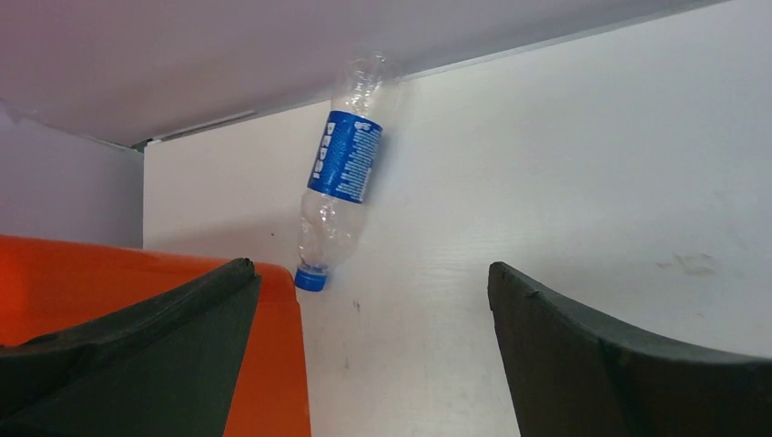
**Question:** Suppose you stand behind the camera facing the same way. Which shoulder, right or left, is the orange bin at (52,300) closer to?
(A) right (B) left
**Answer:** B

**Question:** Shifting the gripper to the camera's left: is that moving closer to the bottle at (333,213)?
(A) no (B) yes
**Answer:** B

